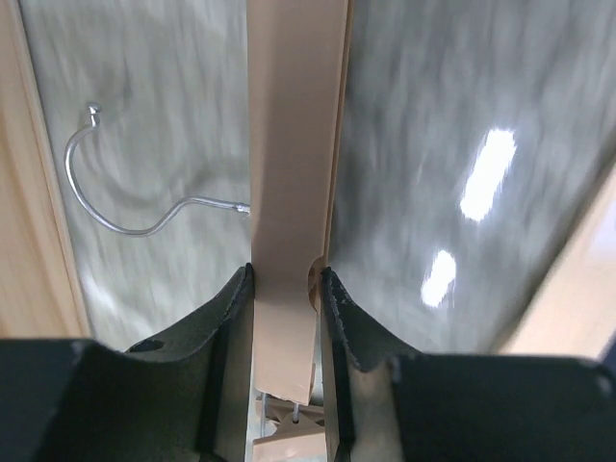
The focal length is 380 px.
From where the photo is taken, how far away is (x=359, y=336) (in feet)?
0.272

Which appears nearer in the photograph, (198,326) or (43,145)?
(198,326)

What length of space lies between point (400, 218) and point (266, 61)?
76mm

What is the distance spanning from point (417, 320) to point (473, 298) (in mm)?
25

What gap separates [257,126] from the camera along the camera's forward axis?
0.113m

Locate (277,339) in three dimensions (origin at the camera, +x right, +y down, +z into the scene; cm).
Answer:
(-1.2, 4.2, 15.1)

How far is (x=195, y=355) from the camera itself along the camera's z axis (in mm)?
65

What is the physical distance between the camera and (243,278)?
130mm

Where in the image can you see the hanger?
[294,144]

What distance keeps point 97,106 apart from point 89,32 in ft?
0.088

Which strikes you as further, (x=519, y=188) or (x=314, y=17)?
(x=519, y=188)

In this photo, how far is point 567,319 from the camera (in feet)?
0.473

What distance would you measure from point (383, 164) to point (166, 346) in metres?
0.097

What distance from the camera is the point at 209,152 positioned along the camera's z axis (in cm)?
15.0

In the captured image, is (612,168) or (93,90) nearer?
(612,168)

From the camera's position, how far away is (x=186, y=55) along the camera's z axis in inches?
5.31

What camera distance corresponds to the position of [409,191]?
0.462 feet

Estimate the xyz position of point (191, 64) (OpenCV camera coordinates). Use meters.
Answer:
(-0.042, -0.062, 0.136)
